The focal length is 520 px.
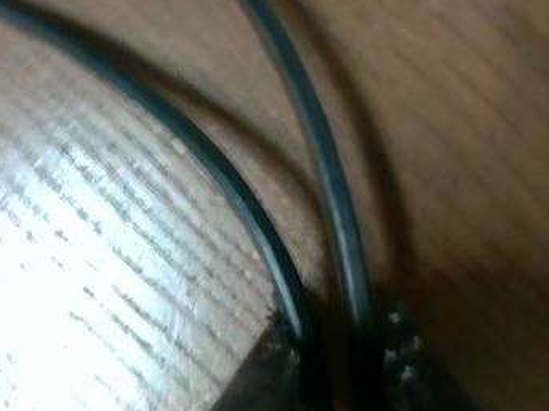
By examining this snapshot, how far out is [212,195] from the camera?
0.099 meters

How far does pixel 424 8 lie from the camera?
92 millimetres

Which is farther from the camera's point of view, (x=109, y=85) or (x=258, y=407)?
(x=109, y=85)

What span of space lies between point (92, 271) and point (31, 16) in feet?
0.160

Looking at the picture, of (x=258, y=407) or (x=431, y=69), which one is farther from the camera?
(x=431, y=69)

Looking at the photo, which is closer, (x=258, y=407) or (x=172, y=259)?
(x=258, y=407)

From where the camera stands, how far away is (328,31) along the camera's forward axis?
0.308 ft

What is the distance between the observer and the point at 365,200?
96 mm

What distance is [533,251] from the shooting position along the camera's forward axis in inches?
3.68

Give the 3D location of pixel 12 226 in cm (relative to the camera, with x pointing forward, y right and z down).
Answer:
(10.4, -5.0, 0.4)

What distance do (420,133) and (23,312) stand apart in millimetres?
83

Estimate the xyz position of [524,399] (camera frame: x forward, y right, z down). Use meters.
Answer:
(0.096, 0.047, 0.037)

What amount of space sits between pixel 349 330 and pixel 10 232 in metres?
0.067

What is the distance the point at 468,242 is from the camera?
0.095 m

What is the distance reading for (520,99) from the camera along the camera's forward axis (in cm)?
9.1

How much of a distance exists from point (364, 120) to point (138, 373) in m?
0.065

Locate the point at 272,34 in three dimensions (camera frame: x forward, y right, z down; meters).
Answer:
(0.094, 0.000, -0.031)

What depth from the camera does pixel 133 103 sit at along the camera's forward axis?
0.099 m

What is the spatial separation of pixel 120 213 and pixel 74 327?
0.024m

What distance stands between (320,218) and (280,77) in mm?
27

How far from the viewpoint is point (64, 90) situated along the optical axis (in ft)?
0.329
